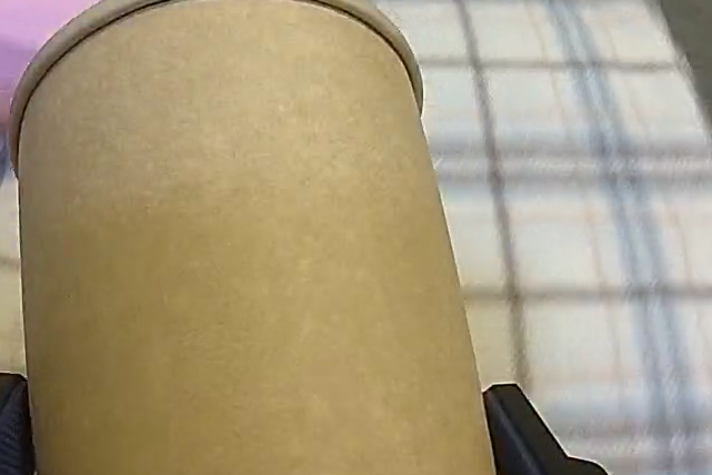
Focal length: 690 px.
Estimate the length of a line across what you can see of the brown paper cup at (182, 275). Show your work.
True span ~ 6.9 cm
Edges: (23, 298), (448, 238)
Span in pixels = sqrt((448 - 23)**2 + (298 - 238)**2) = 429 px
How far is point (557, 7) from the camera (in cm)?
27.8
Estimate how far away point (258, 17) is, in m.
0.108
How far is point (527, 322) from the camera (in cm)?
19.2
